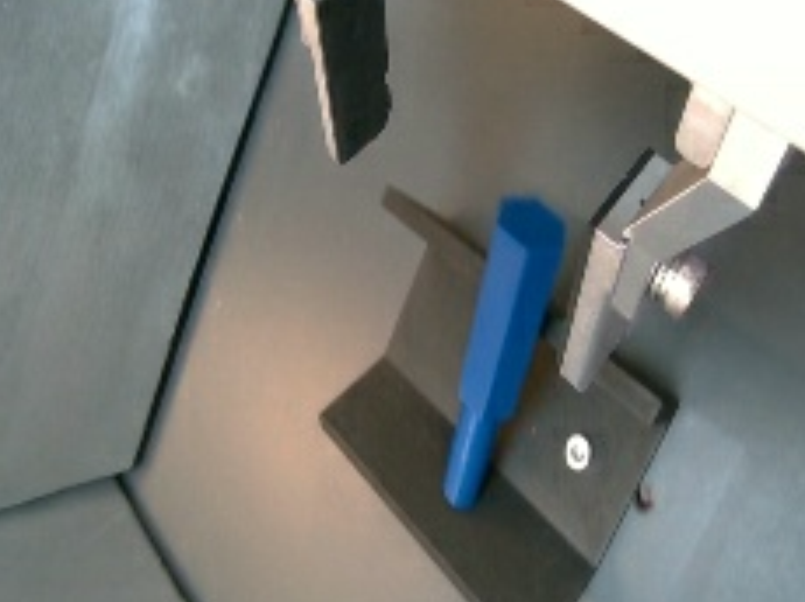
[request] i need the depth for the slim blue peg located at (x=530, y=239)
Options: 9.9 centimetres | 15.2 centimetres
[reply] 15.2 centimetres
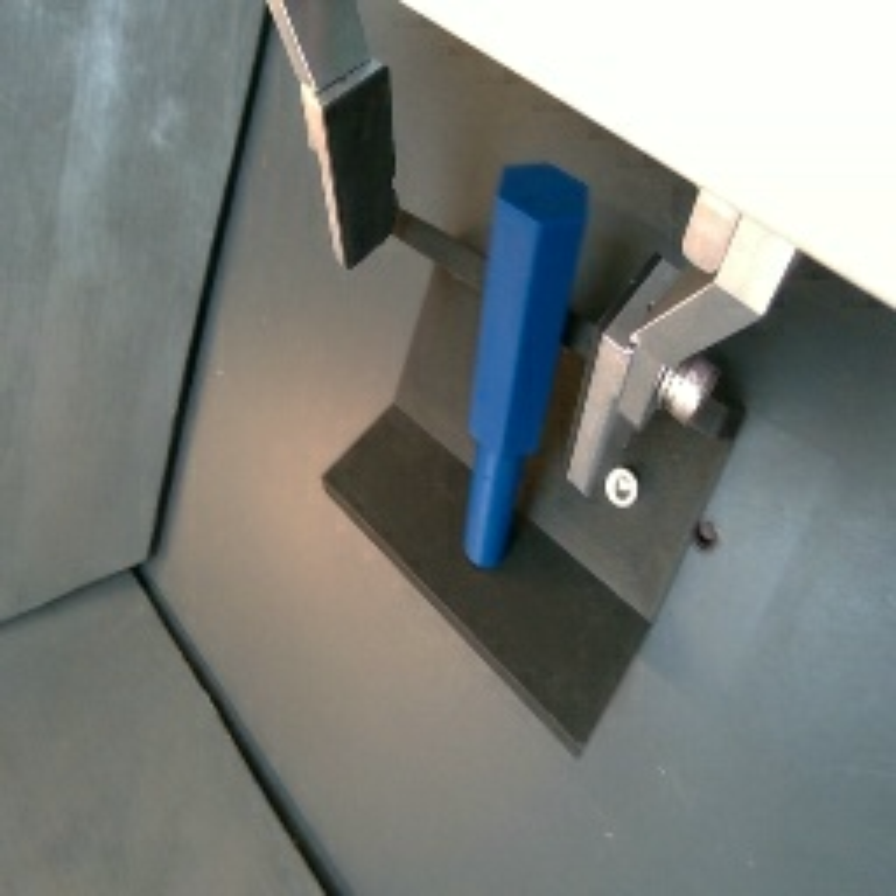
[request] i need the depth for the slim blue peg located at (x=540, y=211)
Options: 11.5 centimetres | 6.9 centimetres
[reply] 11.5 centimetres
